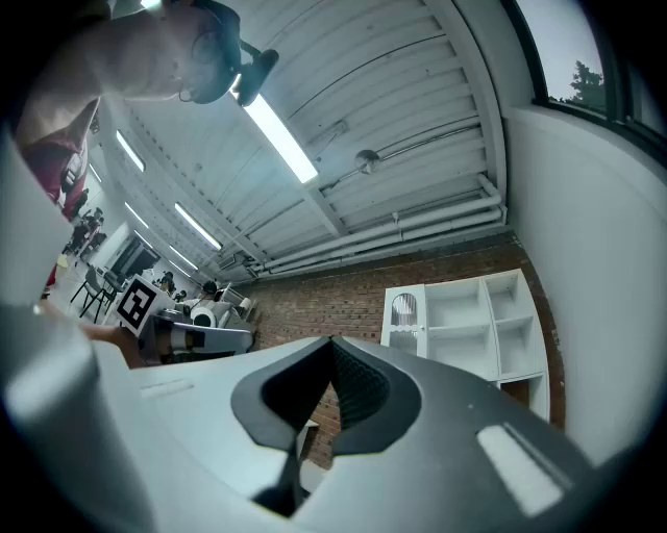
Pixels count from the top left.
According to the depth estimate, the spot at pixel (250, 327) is 2.2 meters from the camera.
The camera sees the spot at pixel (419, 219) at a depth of 1.3 meters.
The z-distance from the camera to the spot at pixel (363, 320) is 1.5 meters.
